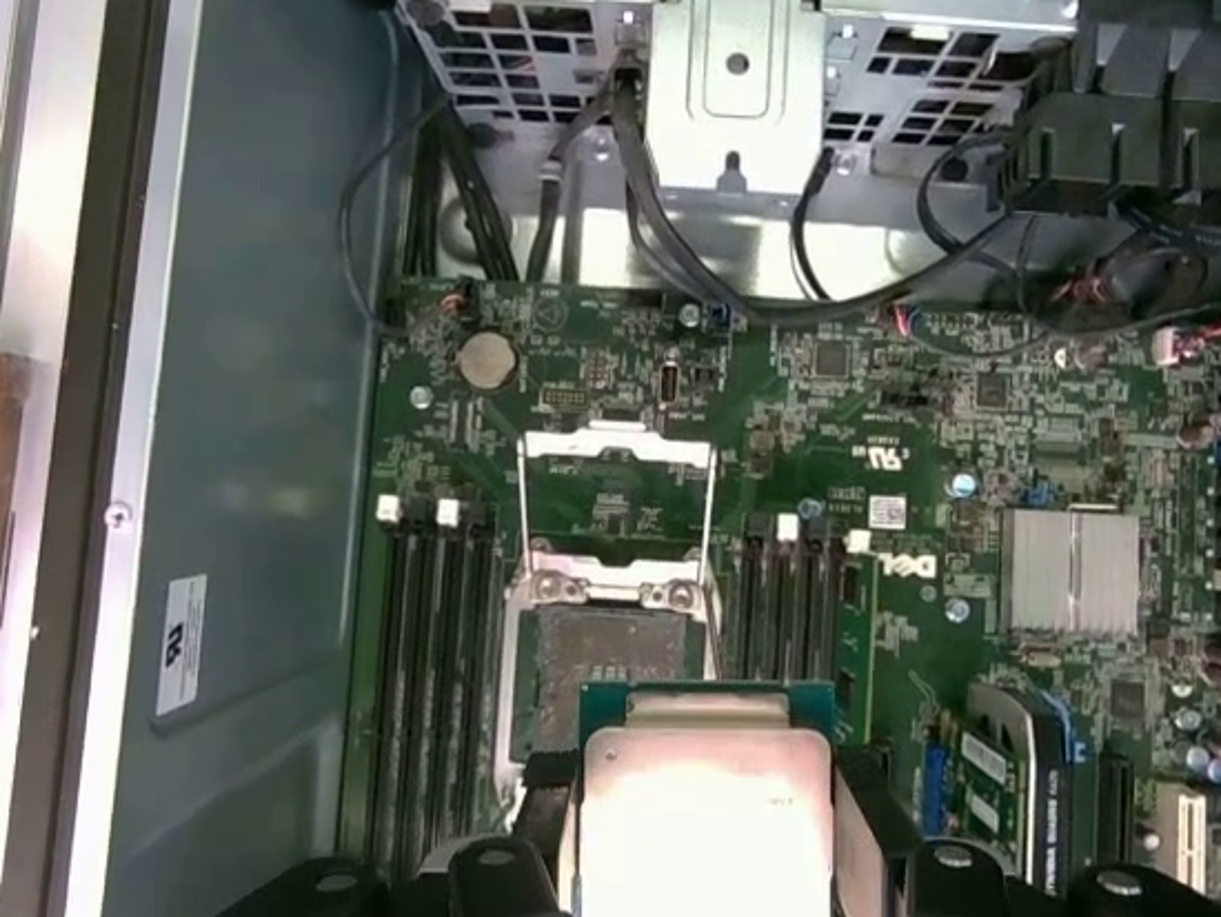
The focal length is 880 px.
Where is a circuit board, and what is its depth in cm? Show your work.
Position in the image: (878, 454)
Edges: (360, 567), (1211, 583)
Size in the image = sqrt((1211 - 360)**2 + (583 - 567)**2) = 851 px
Actual size ~ 30.0 cm
Distance = focal length * actual size / size in the image = 880 * 30.0 / 851 = 31.0 cm
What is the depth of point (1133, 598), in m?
0.297
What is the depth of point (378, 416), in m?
0.316
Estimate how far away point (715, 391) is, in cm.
31.6
